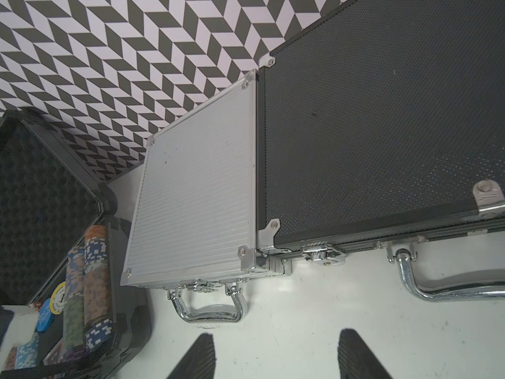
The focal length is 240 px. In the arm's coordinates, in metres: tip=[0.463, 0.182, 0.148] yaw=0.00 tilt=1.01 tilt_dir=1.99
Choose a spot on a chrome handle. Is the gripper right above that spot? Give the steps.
Chrome handle: pixel (215, 313)
Going straight down, the gripper lands at: (313, 331)
Offset right in the image ~ -0.123 m
Offset up in the image ~ 0.010 m
Image right, in the arm's axes = (cos(yaw), sin(yaw)) = (cos(0.00), sin(0.00)) = (1.000, 0.000)
Image up, in the arm's axes = (-sin(yaw), cos(yaw)) = (0.000, 1.000)
Move = offset right * image right + offset up * image up = -0.123 * (1.000, 0.000) + 0.010 * (0.000, 1.000) = (-0.123, 0.010) m
Target = tip + move = (0.463, 0.182) + (-0.123, 0.010) = (0.340, 0.192) m
Distance to move = sqrt((-0.123)**2 + 0.010**2) = 0.123 m
Lined up (within 0.02 m)? 0.123 >= 0.02, so no
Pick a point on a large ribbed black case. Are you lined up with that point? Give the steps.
Large ribbed black case: pixel (427, 93)
Going straight down, the gripper lands at: (313, 331)
Offset right in the image ~ 0.092 m
Offset up in the image ~ 0.134 m
Image right, in the arm's axes = (cos(yaw), sin(yaw)) = (cos(0.00), sin(0.00)) = (1.000, 0.000)
Image up, in the arm's axes = (-sin(yaw), cos(yaw)) = (0.000, 1.000)
Move = offset right * image right + offset up * image up = 0.092 * (1.000, 0.000) + 0.134 * (0.000, 1.000) = (0.092, 0.134) m
Target = tip + move = (0.463, 0.182) + (0.092, 0.134) = (0.555, 0.316) m
Distance to move = sqrt(0.092**2 + 0.134**2) = 0.163 m
Lined up (within 0.02 m)? 0.163 >= 0.02, so no
